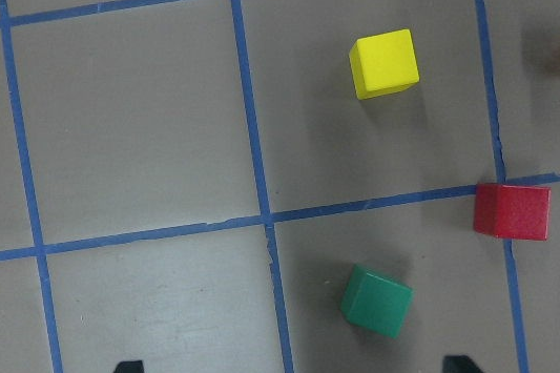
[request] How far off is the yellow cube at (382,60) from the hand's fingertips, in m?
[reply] 0.351 m
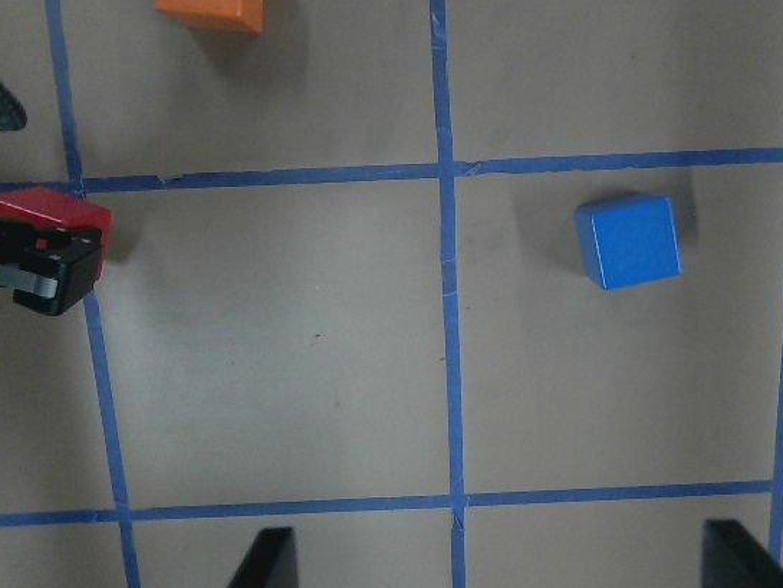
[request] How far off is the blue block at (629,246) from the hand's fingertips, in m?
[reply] 0.281 m
